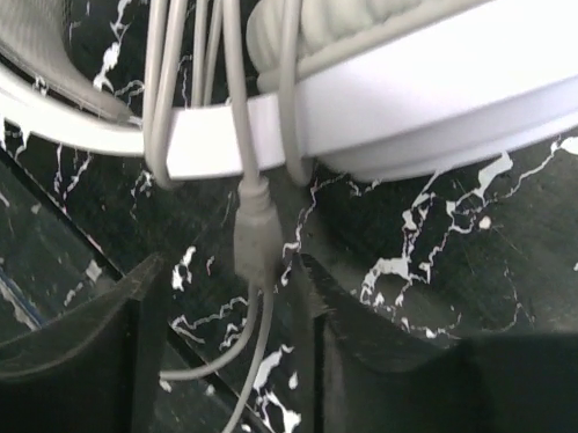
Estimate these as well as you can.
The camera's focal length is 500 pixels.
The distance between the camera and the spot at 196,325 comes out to 25.9 cm.
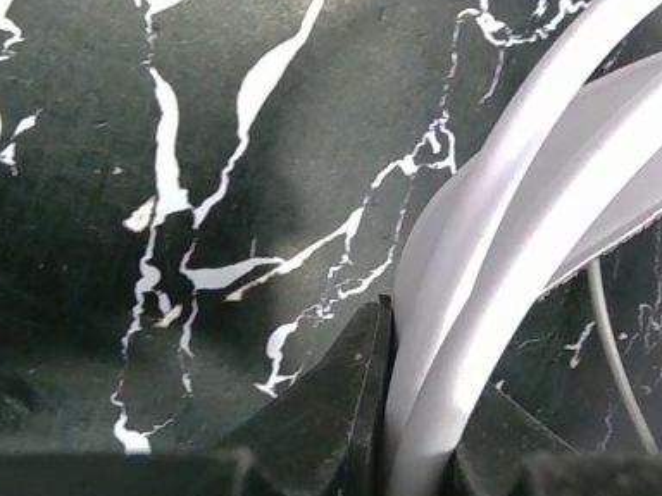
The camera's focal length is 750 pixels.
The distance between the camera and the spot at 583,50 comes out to 10.2 cm.
